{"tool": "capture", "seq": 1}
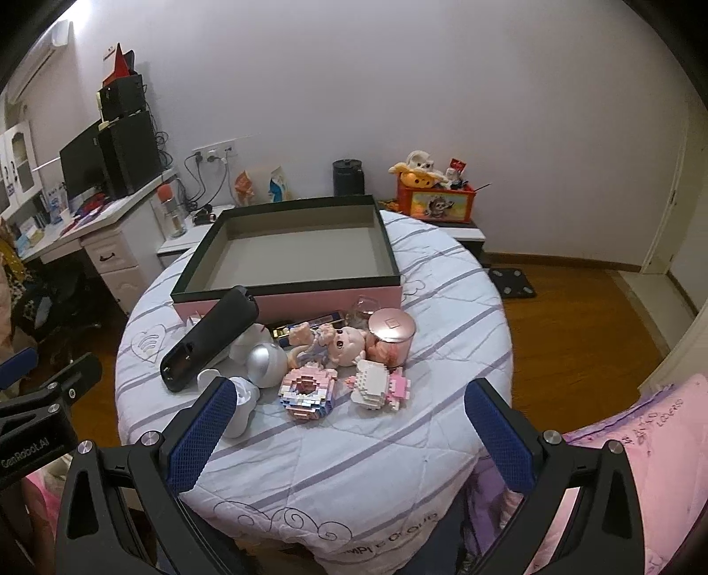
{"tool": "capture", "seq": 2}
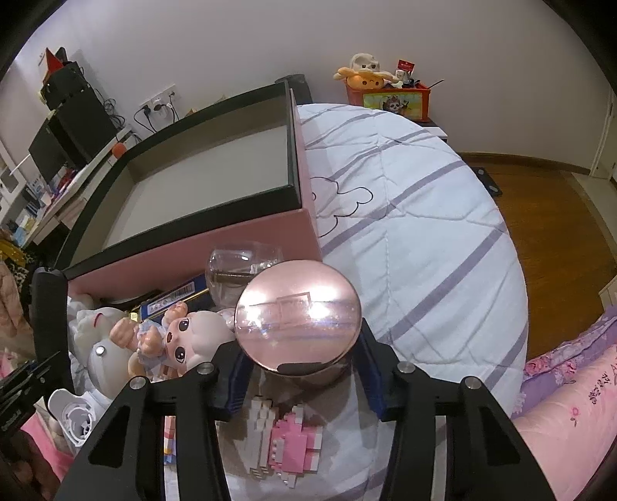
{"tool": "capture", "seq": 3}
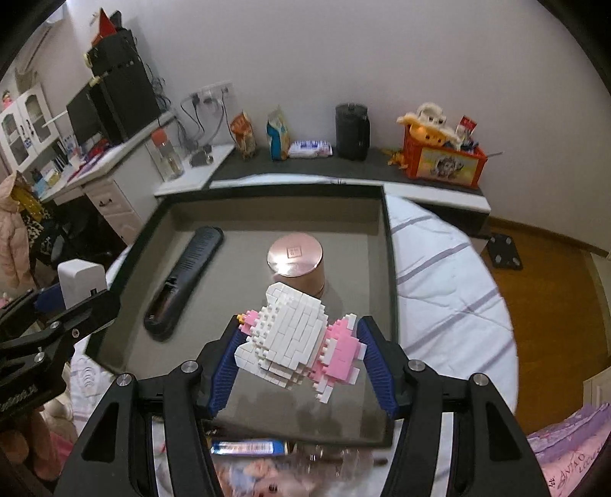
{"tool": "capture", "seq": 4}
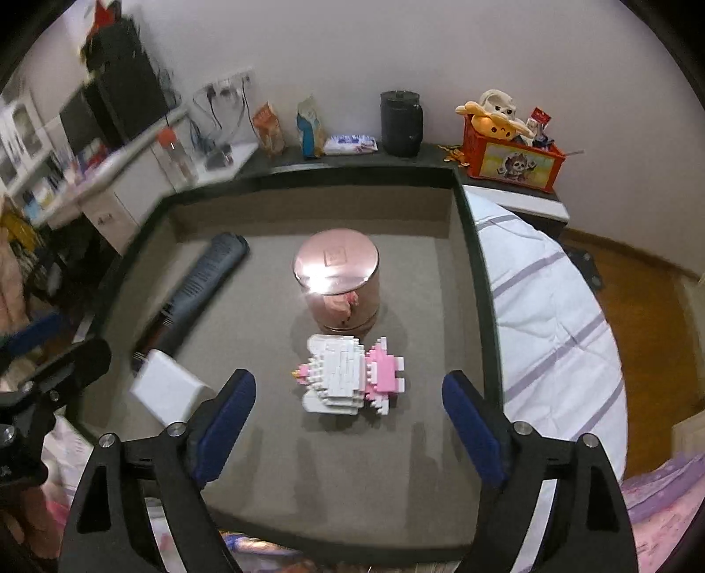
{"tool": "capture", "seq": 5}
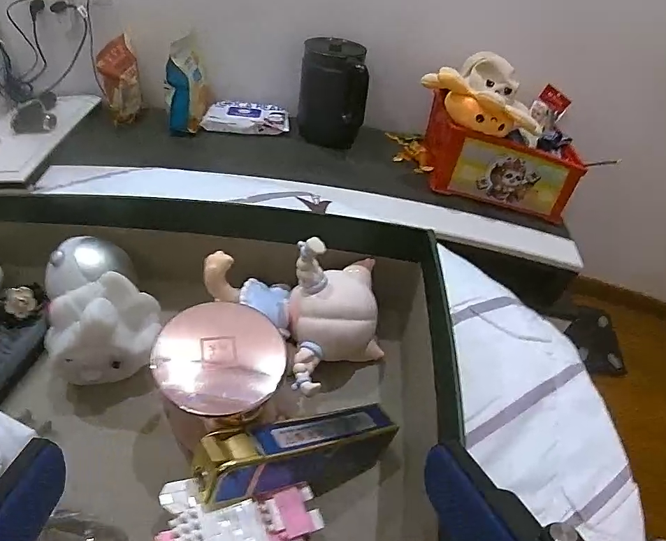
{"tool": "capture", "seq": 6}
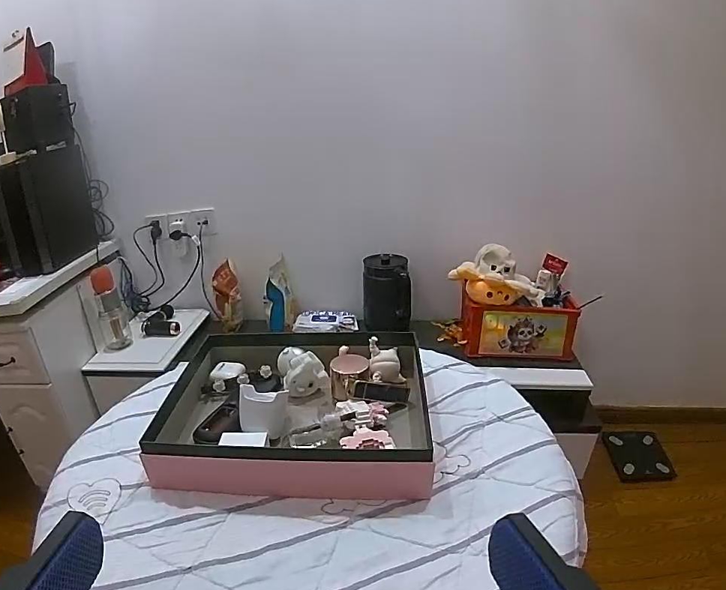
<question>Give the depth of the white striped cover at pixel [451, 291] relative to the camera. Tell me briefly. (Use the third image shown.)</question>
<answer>Approximately 20.2 cm.</answer>
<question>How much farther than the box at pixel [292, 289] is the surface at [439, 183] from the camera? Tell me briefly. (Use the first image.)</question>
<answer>Depth difference is 78.1 cm.</answer>
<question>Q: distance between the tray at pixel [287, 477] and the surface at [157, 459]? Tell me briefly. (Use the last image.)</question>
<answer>roughly 12.8 cm</answer>
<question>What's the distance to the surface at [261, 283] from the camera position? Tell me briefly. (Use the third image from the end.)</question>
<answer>Its depth is about 20.6 cm.</answer>
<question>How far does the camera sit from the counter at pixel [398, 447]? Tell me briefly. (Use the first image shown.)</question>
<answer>That's 21.0 cm.</answer>
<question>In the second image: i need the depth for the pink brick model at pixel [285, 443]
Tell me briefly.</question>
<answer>7.8 cm or so.</answer>
